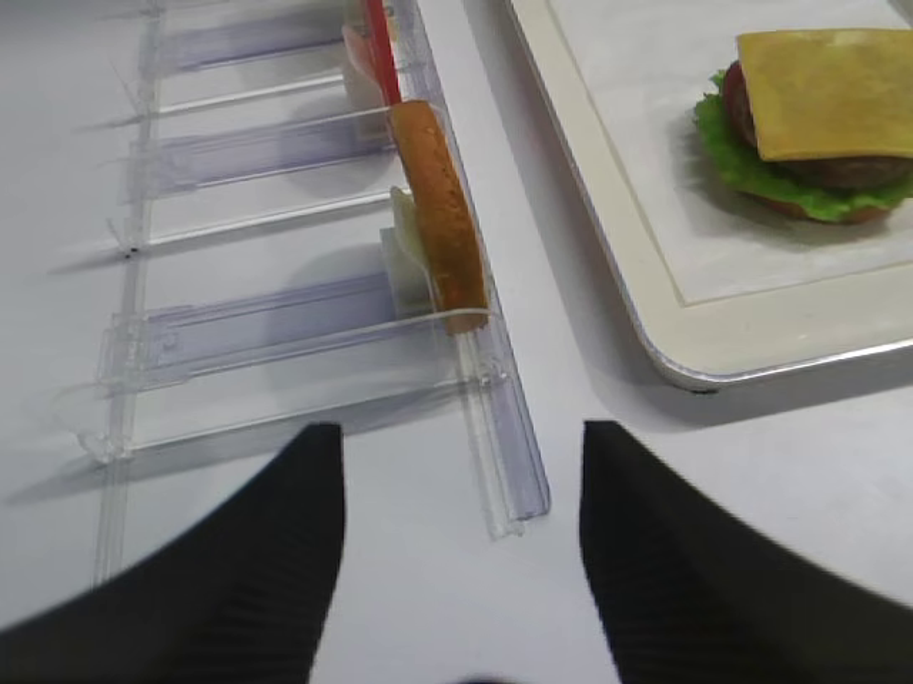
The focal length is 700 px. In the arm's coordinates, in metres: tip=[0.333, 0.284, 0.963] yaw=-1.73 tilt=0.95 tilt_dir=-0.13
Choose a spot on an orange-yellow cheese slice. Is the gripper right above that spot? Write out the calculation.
Orange-yellow cheese slice: at (829, 91)
Spot straight below the gripper: (480, 626)
Error right in the image ≈ 0.172 m
Error up in the image ≈ 0.223 m
Image right, in the arm's axes = (cos(yaw), sin(yaw)) = (cos(-1.73), sin(-1.73)) = (-0.159, -0.987)
Image up, in the arm's axes = (-sin(yaw), cos(yaw)) = (0.987, -0.159)
Move = error right · image right + error up · image up = 0.172 · (-0.159, -0.987) + 0.223 · (0.987, -0.159) = (0.193, -0.205) m
Goal = tip + move = (0.333, 0.284) + (0.193, -0.205) = (0.526, 0.079) m
Length of the move = √(0.193² + (-0.205)²) = 0.282 m
Lined up (within 0.02 m)? 0.282 ≥ 0.02, so no
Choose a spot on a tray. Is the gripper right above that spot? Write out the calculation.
Tray: at (731, 341)
Spot straight below the gripper: (480, 626)
Error right in the image ≈ 0.115 m
Error up in the image ≈ 0.116 m
Image right, in the arm's axes = (cos(yaw), sin(yaw)) = (cos(-1.73), sin(-1.73)) = (-0.159, -0.987)
Image up, in the arm's axes = (-sin(yaw), cos(yaw)) = (0.987, -0.159)
Move = error right · image right + error up · image up = 0.115 · (-0.159, -0.987) + 0.116 · (0.987, -0.159) = (0.096, -0.132) m
Goal = tip + move = (0.333, 0.284) + (0.096, -0.132) = (0.429, 0.152) m
Length of the move = √(0.096² + (-0.132)²) = 0.163 m
Lined up (within 0.02 m)? 0.163 ≥ 0.02, so no
